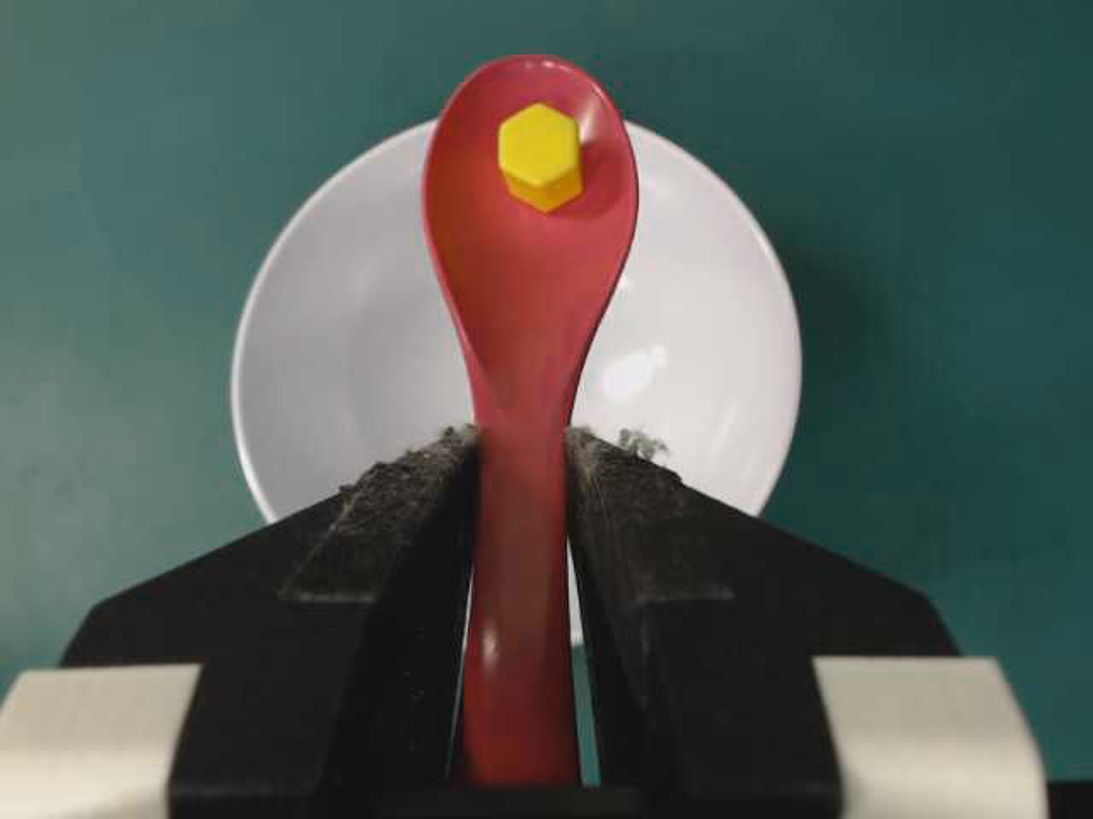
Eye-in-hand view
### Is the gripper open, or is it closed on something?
Closed on the spoon's handle

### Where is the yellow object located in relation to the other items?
The yellow object is in the head of the red spoon.

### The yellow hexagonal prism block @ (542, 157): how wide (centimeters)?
1.3cm.

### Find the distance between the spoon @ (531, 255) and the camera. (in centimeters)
17.6cm.

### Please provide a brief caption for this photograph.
Gripper holding a spoon above a bowl

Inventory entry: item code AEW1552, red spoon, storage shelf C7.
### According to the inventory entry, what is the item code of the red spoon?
AEW1552

